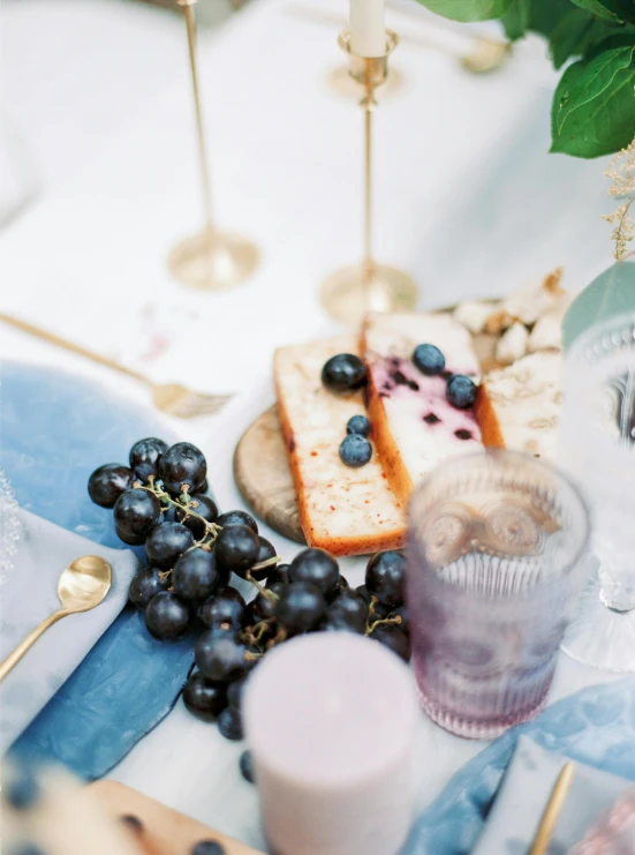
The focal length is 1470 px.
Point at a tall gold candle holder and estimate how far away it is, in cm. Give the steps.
Location: (368, 272)
Edges: (356, 323), (386, 30)
Size in the image = sqrt((386 - 356)**2 + (323 - 30)**2) = 295 px
Real size ~ 18.8 cm
Depth = focal length * real size / size in the image = 1470 * 18.8 / 295 = 93.7 cm
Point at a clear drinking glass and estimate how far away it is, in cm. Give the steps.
Location: (491, 586)
Edges: (473, 736), (507, 452)
Size in the image = sqrt((507 - 473)**2 + (736 - 452)**2) = 286 px
Real size ~ 12.5 cm
Depth = focal length * real size / size in the image = 1470 * 12.5 / 286 = 64.2 cm
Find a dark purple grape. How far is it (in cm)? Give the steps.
Location: (386, 577)
Edges: (385, 552), (388, 605)
Size in the image = sqrt((388 - 385)**2 + (605 - 552)**2) = 53 px
Real size ~ 2.5 cm
Depth = focal length * real size / size in the image = 1470 * 2.5 / 53 = 69.3 cm
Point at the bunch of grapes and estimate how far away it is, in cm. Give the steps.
Location: (209, 574)
Edges: (89, 486), (407, 659)
Size in the image = sqrt((407 - 89)**2 + (659 - 486)**2) = 362 px
Real size ~ 16.8 cm
Depth = focal length * real size / size in the image = 1470 * 16.8 / 362 = 68.2 cm
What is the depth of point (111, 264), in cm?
96.6
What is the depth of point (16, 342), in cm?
89.7
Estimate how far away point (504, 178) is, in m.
1.017
